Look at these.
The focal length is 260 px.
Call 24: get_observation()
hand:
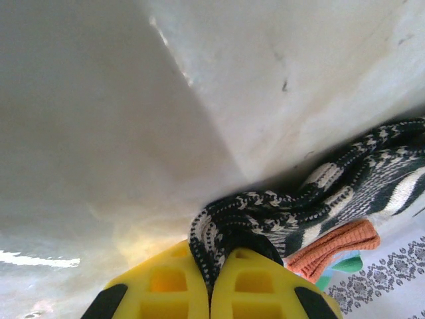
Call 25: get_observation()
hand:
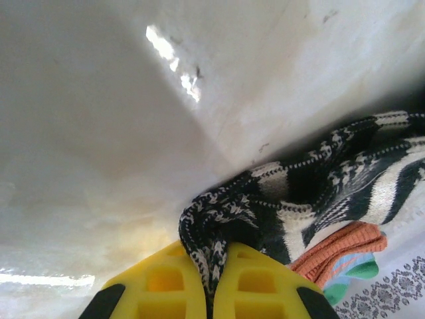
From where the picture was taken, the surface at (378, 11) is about 60 mm away.
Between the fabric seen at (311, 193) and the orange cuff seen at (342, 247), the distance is 143 mm.
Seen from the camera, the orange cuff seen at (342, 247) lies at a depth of 205 mm.
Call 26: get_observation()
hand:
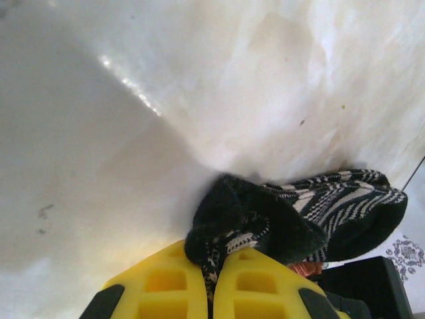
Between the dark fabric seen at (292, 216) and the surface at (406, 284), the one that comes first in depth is the dark fabric seen at (292, 216).
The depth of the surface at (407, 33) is 95 mm.
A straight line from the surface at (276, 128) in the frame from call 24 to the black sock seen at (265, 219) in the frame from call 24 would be 34 mm long.
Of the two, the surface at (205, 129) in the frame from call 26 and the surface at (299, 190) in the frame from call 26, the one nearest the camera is the surface at (205, 129) in the frame from call 26.
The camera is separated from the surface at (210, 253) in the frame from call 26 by 78 mm.
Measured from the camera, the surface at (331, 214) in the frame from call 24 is 91 mm away.
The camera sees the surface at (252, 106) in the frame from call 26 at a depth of 70 mm.
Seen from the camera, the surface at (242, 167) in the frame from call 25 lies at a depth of 82 mm.
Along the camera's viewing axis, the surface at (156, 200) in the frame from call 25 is 75 mm out.
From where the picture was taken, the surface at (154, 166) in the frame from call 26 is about 63 mm away.
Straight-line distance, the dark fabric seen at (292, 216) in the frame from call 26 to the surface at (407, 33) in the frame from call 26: 80 mm.
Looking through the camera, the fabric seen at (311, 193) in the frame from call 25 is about 93 mm away.
